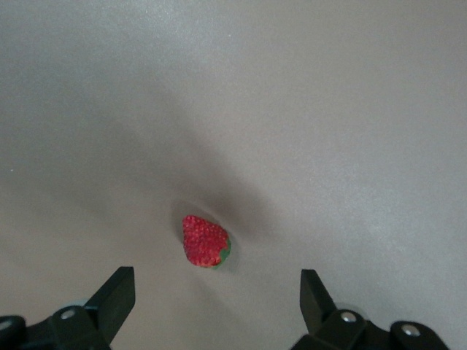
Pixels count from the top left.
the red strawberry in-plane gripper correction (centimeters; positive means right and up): -0.9, +1.6
